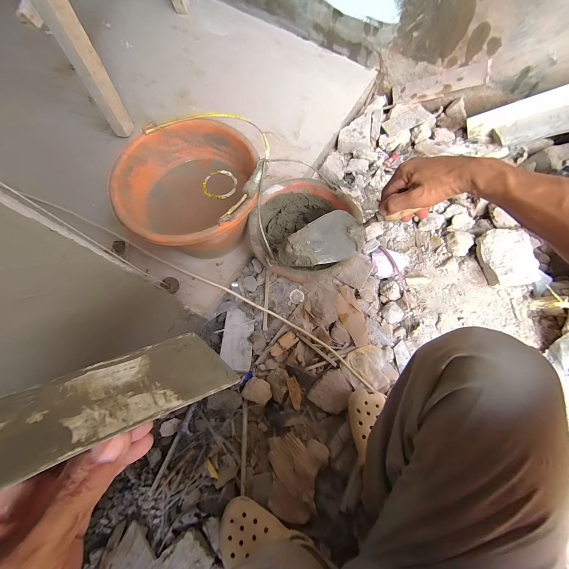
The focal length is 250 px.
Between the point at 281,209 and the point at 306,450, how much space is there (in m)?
0.56

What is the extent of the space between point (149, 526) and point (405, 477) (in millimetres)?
534

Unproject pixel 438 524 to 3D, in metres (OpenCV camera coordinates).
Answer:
(0.162, 0.253, 0.266)

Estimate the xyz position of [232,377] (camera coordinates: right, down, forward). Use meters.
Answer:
(-0.040, 0.071, 0.192)

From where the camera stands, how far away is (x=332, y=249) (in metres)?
0.47

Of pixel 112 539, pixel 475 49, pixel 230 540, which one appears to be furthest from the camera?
pixel 475 49

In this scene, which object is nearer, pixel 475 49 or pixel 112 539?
pixel 112 539

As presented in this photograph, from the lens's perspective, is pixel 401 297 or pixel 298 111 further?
pixel 298 111

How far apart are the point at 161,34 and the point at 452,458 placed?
1.37m

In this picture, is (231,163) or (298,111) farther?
(298,111)

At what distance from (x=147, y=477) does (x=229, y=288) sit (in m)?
0.44

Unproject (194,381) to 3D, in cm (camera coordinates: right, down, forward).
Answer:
(-6.6, 7.0, 18.4)

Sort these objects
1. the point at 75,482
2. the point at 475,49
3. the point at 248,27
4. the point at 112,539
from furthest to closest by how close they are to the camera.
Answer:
the point at 248,27, the point at 475,49, the point at 112,539, the point at 75,482

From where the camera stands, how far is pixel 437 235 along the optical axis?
0.70 meters

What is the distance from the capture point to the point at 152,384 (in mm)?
175

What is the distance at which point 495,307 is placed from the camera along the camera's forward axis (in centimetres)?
60.2

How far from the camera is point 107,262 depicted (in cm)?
27.2

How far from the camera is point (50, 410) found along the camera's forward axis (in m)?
0.15

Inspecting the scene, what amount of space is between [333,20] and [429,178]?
0.85 meters

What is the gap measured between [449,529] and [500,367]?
18.5 cm

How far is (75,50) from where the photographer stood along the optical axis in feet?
1.86

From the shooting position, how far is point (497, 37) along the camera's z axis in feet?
2.16

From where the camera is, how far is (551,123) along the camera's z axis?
2.107 feet
